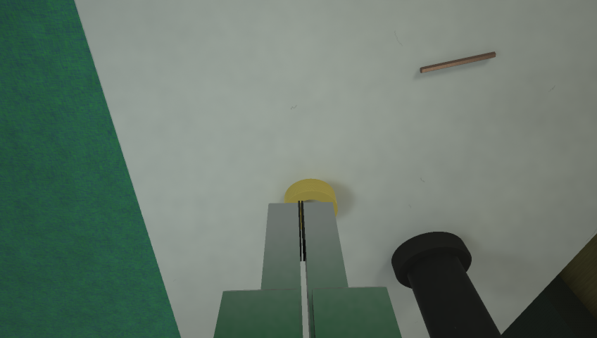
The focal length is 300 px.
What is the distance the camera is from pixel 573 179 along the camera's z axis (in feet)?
1.024

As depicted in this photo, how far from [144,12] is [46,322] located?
6.608 feet

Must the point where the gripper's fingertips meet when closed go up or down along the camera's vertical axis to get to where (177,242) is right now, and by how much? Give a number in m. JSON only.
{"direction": "down", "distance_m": 0.065}

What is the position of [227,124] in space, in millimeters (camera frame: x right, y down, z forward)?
(-62, -39, 261)

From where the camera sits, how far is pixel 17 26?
2.473 feet

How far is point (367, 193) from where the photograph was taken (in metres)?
0.314

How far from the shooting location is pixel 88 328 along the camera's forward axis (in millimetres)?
1605

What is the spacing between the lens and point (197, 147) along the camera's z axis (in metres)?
0.274

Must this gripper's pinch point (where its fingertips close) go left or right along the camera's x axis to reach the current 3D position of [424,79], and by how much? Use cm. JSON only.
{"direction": "right", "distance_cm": 10.1}

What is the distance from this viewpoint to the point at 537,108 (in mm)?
263

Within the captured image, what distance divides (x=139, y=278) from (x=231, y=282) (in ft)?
3.971

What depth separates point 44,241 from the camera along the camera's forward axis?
1205mm

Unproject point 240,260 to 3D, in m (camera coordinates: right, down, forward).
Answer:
(-0.071, 0.111, 0.370)

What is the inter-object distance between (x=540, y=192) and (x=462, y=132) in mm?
131

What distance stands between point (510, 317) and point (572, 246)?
171 mm

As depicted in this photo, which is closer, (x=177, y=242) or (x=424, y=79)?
(x=424, y=79)

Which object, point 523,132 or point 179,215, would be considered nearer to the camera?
point 523,132

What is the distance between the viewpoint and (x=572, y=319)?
1.059 m

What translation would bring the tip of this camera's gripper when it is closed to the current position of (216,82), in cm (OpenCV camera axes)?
(-6.6, -8.8, 10.1)

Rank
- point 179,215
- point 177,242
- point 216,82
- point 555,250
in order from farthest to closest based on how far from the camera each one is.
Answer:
point 555,250, point 177,242, point 179,215, point 216,82

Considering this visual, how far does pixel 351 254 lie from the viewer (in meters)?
0.371

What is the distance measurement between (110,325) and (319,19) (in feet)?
6.385

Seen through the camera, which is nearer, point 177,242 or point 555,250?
point 177,242

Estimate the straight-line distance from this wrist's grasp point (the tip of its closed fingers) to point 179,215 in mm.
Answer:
227

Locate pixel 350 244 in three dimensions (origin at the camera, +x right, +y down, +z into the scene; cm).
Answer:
(6.2, 9.0, 36.0)

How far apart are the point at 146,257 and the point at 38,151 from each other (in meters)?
0.566

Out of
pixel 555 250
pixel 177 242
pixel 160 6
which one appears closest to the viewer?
pixel 160 6
